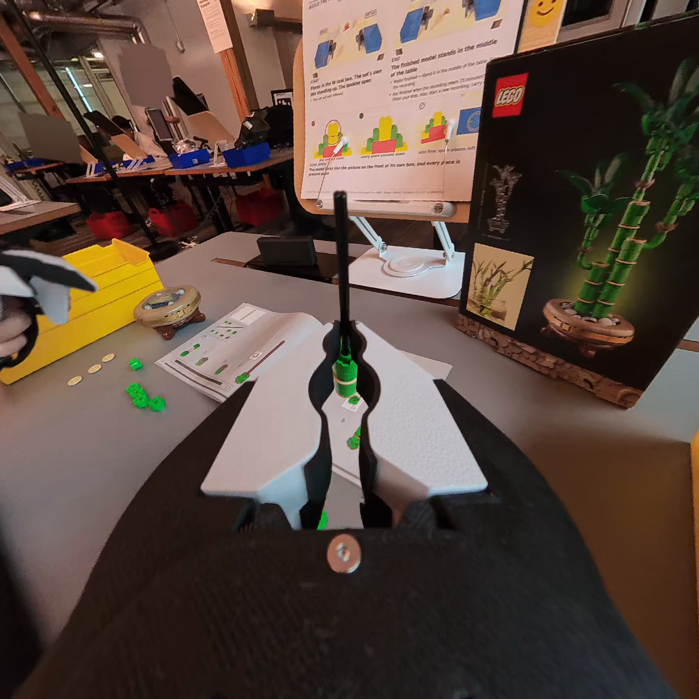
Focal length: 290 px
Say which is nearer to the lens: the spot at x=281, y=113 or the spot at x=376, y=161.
The spot at x=376, y=161.

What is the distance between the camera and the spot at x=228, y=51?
2.726m.

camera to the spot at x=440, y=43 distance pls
0.319m.

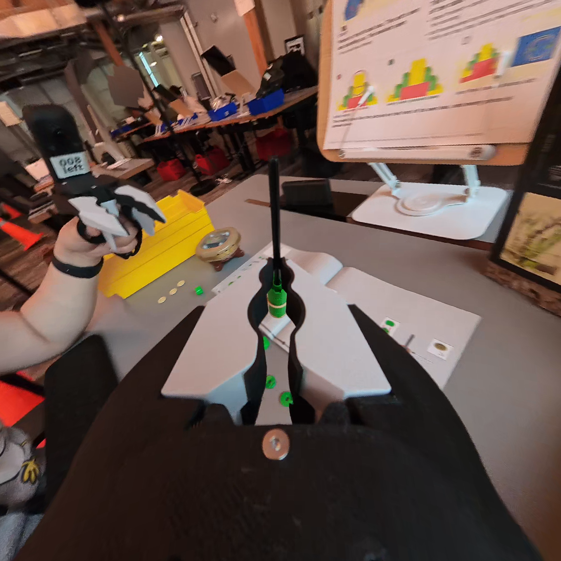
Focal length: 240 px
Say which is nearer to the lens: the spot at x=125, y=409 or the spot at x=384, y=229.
The spot at x=125, y=409.

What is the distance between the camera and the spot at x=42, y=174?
3.151m.

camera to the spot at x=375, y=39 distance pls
0.324m.

